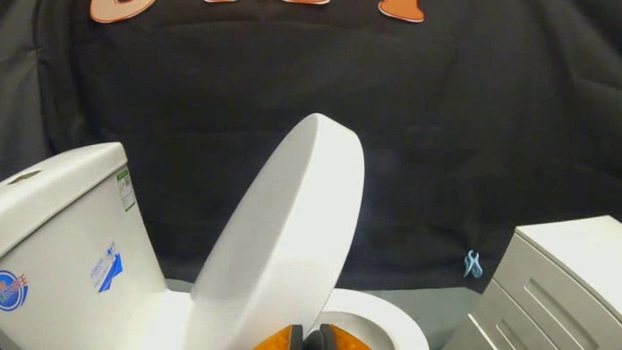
point (441, 202)-point (140, 307) closer to camera - point (140, 307)
point (446, 99)-point (413, 282) closer to camera - point (446, 99)
point (430, 9)-point (370, 245) closer to camera - point (430, 9)
depth of point (277, 56) - 865mm
straight-line distance point (441, 202) to point (413, 282) - 504mm
point (370, 245) / point (446, 99) distance - 770mm
